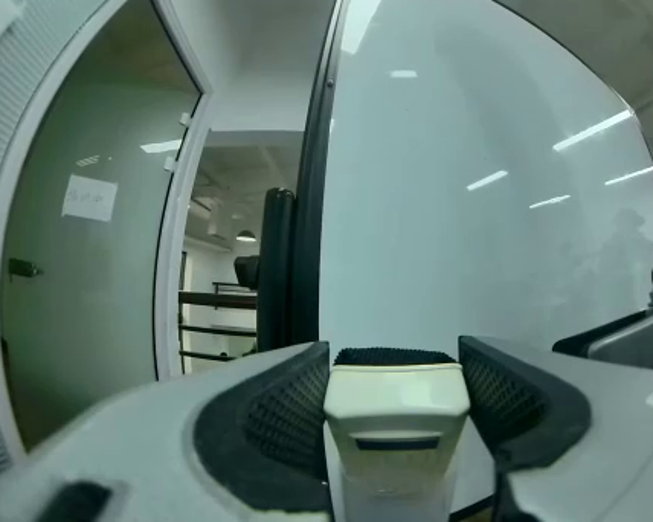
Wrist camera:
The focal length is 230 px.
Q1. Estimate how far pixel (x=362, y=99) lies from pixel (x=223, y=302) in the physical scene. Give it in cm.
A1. 161 centimeters

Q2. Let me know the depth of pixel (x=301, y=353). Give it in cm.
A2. 9 centimeters

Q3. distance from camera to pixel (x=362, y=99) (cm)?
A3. 18 centimeters

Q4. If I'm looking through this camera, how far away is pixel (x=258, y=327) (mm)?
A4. 151 millimeters

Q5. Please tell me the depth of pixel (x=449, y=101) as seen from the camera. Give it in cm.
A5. 19 centimeters

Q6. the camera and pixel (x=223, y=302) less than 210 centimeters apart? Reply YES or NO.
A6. YES

